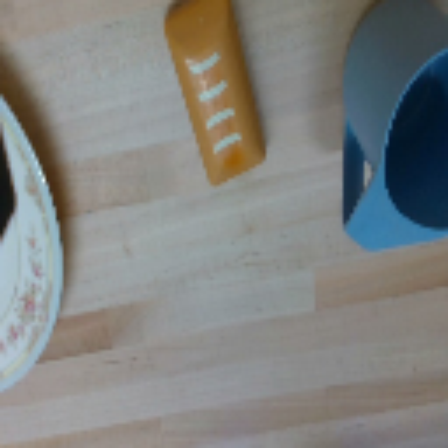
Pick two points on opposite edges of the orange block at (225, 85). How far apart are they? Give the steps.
Physical span ≈ 4.0 cm
Endpoints: (188, 95), (245, 80)
Apparent span = sqrt((245 - 188)^2 + (95 - 80)^2) = 59 px
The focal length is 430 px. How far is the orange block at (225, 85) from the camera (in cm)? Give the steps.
Depth = focal length * physical span / apparent span = 430 * 4.0 / 59 = 29.2 cm
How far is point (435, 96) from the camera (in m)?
0.306
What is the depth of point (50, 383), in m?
0.417
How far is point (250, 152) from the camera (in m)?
0.308
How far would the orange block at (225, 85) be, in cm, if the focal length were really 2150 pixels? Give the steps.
Depth = focal length * physical span / apparent span = 2150 * 4.0 / 59 = 145.8 cm
